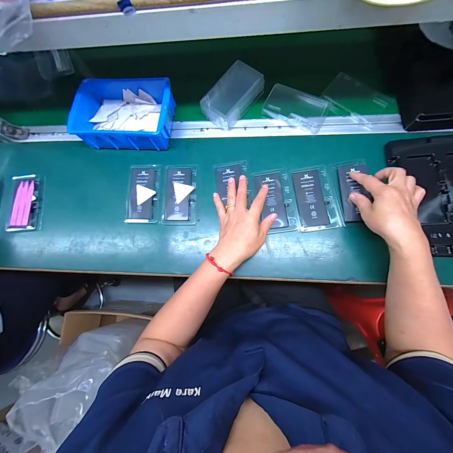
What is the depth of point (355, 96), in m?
0.445
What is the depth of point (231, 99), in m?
0.442
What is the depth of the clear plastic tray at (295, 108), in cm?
46.2
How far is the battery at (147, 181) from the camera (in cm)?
45.4
